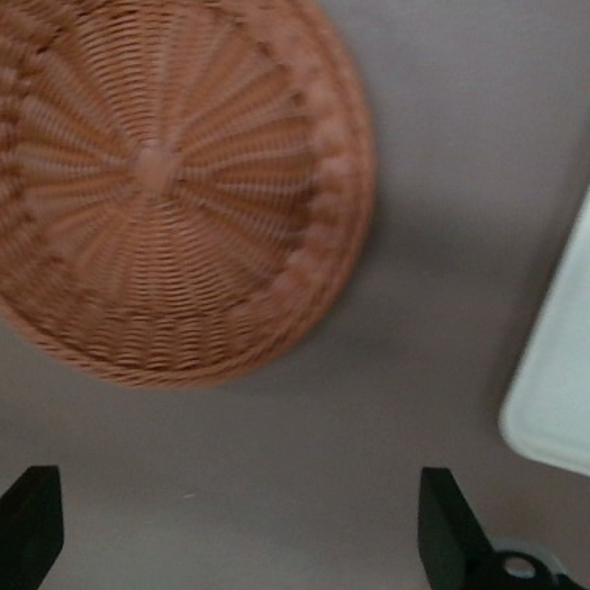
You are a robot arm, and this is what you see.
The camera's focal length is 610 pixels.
To center the gripper on the basket located at (149,138), go left or right?
A) right
B) left
B)
Along the approach direction, how far is the basket located at (149,138) past the fingertips?
A) 44.6cm
B) 27.4cm
B)
As viewed from the wrist camera, by how much is the basket located at (149,138) above or below the gripper's line?
A) down 10.6cm
B) up 10.6cm
B)
